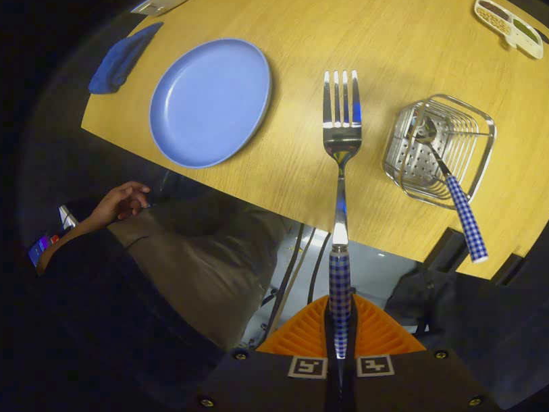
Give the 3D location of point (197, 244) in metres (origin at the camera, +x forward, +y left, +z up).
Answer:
(0.370, 0.139, -0.073)

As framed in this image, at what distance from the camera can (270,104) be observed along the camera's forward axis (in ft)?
0.843

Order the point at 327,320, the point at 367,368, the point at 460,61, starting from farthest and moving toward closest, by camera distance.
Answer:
the point at 460,61 > the point at 327,320 > the point at 367,368

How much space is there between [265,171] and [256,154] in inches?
1.14

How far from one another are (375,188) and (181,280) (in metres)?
0.308

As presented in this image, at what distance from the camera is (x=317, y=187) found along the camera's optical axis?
28.0 cm

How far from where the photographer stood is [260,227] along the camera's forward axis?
0.520 metres

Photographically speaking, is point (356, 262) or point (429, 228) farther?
point (356, 262)

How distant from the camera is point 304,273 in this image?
1.317 metres

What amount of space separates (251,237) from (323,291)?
112.7 centimetres

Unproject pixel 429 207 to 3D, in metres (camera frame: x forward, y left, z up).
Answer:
(0.240, -0.202, 0.000)

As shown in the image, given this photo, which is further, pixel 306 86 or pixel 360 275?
pixel 360 275

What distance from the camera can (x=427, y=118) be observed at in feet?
0.624

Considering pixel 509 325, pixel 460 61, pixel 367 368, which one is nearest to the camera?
pixel 367 368

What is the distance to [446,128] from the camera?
191mm

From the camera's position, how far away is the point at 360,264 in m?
1.210

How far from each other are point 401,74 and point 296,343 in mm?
304

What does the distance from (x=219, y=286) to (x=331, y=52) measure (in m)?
0.405

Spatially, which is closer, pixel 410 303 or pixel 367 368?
pixel 367 368

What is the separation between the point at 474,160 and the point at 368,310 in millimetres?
258

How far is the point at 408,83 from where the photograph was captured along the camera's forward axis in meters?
0.188

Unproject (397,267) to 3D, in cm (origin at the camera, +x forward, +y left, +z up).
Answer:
(113.8, -72.0, -43.3)

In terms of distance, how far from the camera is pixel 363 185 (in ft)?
0.850
